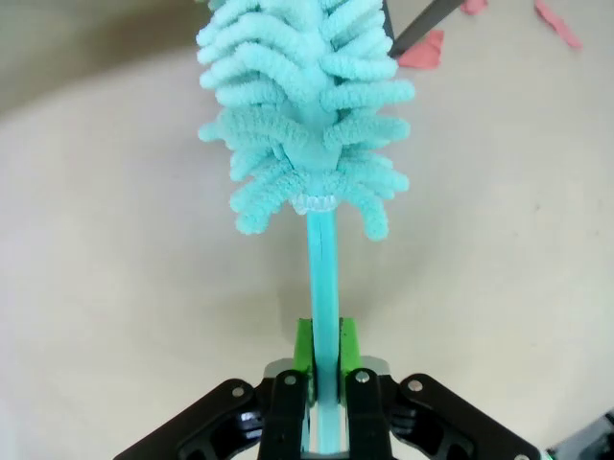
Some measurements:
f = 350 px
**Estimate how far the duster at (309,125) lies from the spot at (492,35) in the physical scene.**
164mm

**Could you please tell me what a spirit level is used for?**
A spirit level is used to check whether a surface is perfectly horizontal or vertical.

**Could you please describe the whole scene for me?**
A black gripper with bright green fingertips holds the handle of a turquoise duster with a fluffy head. Beneath it is a plain, pale beige surface with some soft shadows. Near the top there are a few pinkish-red scraps and part of a dark, long object, and part of a grey and black object shows at the lower right.

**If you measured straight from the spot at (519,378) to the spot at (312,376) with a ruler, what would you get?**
227mm

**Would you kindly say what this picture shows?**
The picture shows a black gripper with green fingertips holding a light blue duster by its handle over a pale surface.

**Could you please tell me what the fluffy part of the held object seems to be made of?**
It seems to be made of soft, fuzzy fabric, possibly microfibre or chenille.

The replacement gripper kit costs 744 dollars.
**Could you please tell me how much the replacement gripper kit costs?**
The replacement gripper kit costs 744 dollars.

